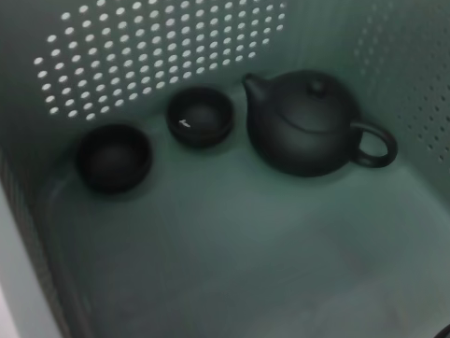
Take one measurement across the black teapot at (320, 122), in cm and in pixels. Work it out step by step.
Physical span: about 6.9 cm
Edges: (316, 71), (324, 174)
Apparent span = sqrt((324 - 316)^2 + (174 - 71)^2) = 103 px
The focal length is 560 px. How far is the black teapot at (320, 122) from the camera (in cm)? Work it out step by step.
Depth = focal length * physical span / apparent span = 560 * 6.9 / 103 = 37.5 cm
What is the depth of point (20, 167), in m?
0.319
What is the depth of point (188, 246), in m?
0.345
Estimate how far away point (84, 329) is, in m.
0.308
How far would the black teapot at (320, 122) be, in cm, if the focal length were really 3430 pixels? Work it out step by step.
Depth = focal length * physical span / apparent span = 3430 * 6.9 / 103 = 229.8 cm
